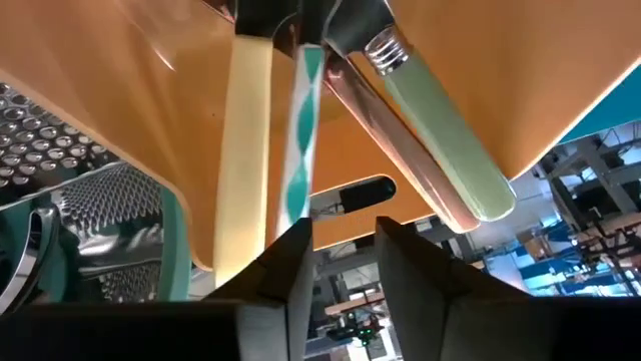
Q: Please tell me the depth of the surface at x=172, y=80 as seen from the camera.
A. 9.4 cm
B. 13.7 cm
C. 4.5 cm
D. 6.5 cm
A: B.
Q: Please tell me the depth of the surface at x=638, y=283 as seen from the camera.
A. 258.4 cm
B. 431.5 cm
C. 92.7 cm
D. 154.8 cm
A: A.
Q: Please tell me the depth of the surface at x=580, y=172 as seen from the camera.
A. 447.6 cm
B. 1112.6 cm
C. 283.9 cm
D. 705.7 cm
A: C.
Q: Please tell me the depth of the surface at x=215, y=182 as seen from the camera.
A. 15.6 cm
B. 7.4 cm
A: A.
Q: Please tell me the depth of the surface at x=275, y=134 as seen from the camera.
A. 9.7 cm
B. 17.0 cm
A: B.
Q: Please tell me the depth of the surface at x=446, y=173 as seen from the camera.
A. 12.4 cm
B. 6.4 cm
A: A.
